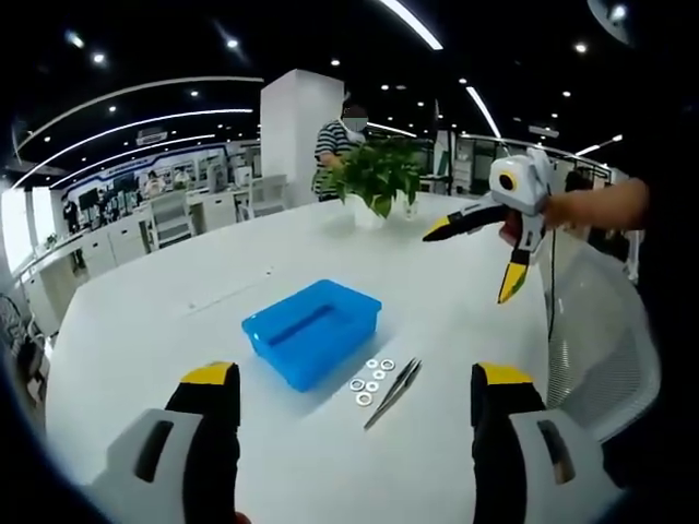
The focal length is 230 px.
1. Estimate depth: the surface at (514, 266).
About 249mm.
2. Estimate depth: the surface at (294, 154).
About 2930mm.
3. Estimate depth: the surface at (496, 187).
About 256mm.
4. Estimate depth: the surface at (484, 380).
About 81mm.
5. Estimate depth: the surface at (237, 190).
About 2456mm.
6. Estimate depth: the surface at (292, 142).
About 2881mm.
